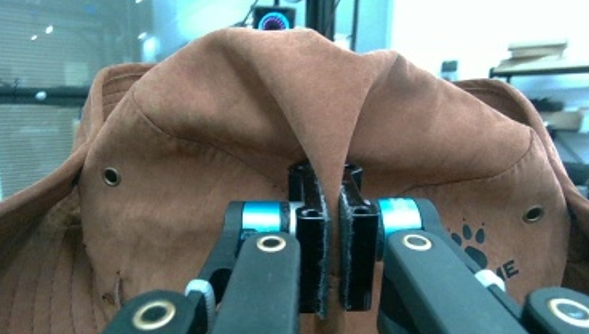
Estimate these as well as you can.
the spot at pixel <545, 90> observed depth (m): 2.8
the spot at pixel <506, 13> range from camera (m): 2.8
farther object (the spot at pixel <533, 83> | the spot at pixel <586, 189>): spot at pixel <533, 83>
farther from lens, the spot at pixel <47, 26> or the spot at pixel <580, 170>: spot at pixel <580, 170>
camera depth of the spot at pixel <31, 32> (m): 0.9
